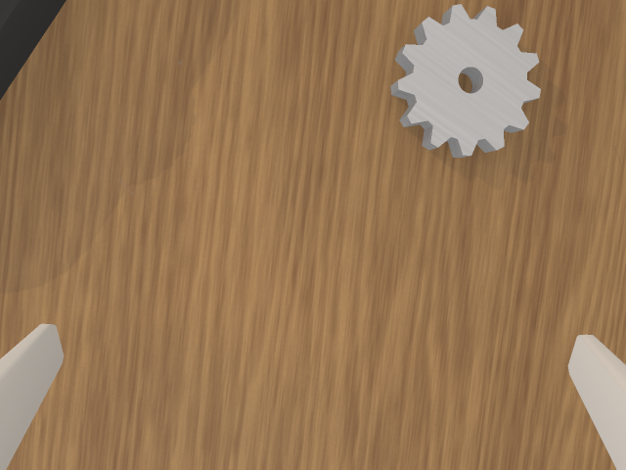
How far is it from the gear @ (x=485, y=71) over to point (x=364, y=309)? The gear @ (x=485, y=71) and point (x=364, y=309) are 78 millimetres apart.
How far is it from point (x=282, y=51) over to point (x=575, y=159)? Point (x=282, y=51) and point (x=575, y=159) are 97 millimetres apart.
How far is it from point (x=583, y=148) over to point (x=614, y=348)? Point (x=583, y=148) and point (x=614, y=348) are 65 millimetres apart.
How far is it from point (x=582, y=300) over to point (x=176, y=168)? Point (x=582, y=300) and point (x=176, y=168) are 133 millimetres apart.
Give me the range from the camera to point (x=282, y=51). The depth at point (x=282, y=51) is 159 millimetres.
